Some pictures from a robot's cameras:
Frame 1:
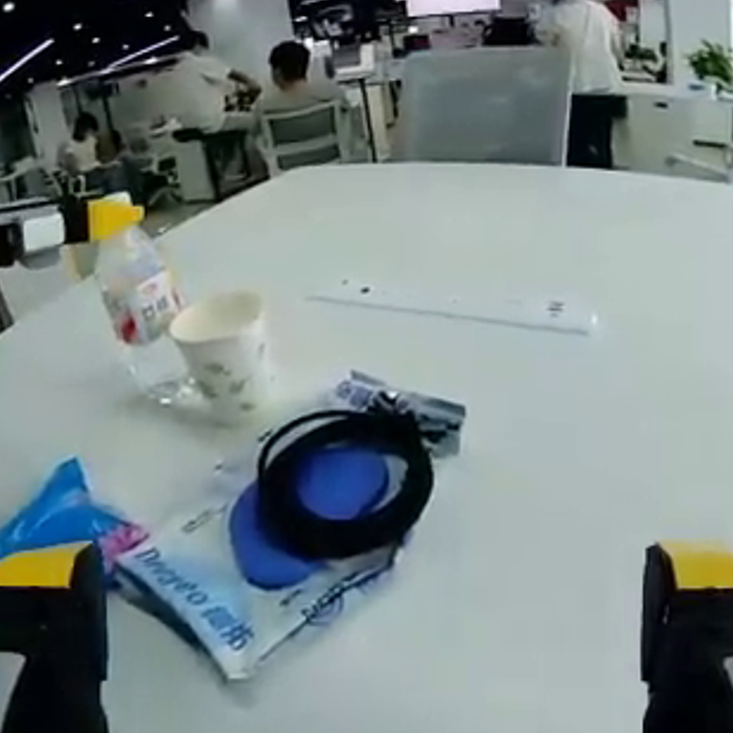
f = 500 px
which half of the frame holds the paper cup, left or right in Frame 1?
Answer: left
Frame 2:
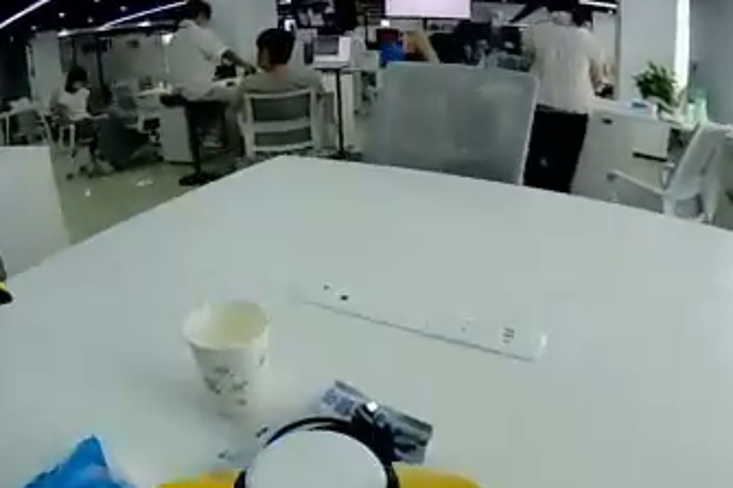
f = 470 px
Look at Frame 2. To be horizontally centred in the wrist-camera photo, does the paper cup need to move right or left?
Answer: right
